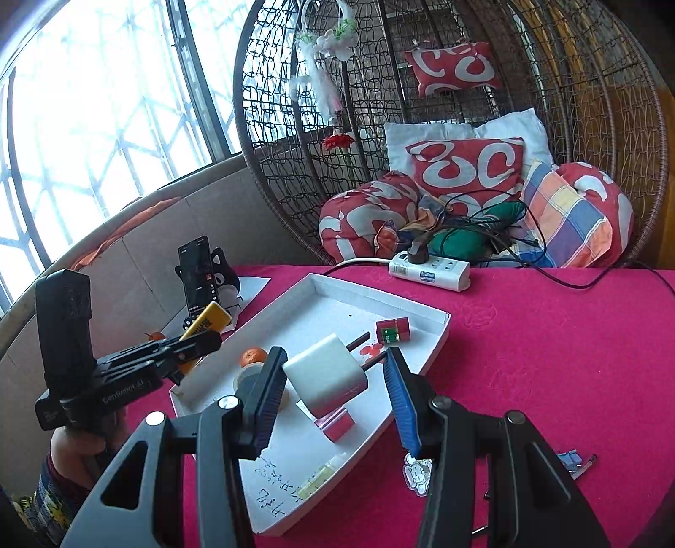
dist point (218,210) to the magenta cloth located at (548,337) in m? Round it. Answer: 0.76 m.
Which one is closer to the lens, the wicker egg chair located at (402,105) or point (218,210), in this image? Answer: Point (218,210).
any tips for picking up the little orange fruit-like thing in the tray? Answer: grip it gently around its sides so it doesn't get squashed or roll away.
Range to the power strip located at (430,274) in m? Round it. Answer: 0.37 m.
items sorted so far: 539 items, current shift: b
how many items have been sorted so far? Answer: 539 items
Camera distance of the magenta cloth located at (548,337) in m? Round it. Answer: 0.23 m.
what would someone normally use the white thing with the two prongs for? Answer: it looks like a plug adapter, so it's for drawing power from a wall socket to charge or run a device.
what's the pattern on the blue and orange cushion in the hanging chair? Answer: a plaid check
